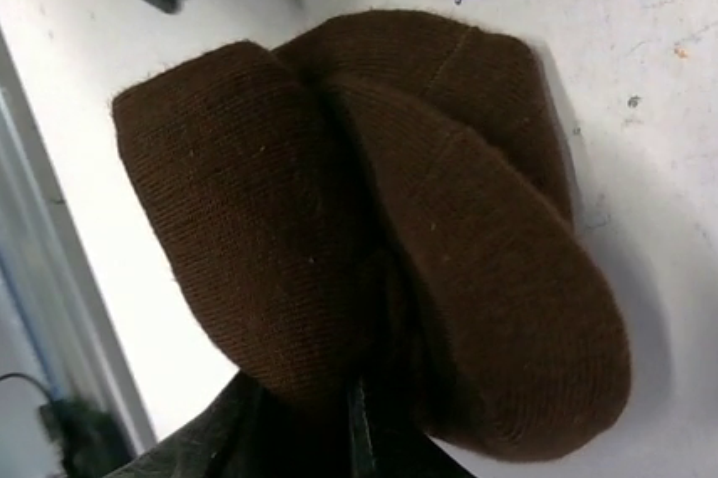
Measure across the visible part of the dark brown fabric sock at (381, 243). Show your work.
Actual size: about 8.3 cm
Edge pixels: (300, 37), (460, 443)
Apparent size = sqrt((460 - 300)^2 + (443 - 37)^2) = 436 px
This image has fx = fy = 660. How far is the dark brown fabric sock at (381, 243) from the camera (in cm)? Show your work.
Distance from the camera = focal length * actual size / apparent size = 660 * 8.3 / 436 = 12.6 cm
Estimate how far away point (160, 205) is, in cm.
12.2
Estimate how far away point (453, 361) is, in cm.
11.2
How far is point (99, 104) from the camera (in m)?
0.202
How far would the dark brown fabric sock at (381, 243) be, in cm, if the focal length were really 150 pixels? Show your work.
Distance from the camera = focal length * actual size / apparent size = 150 * 8.3 / 436 = 2.9 cm
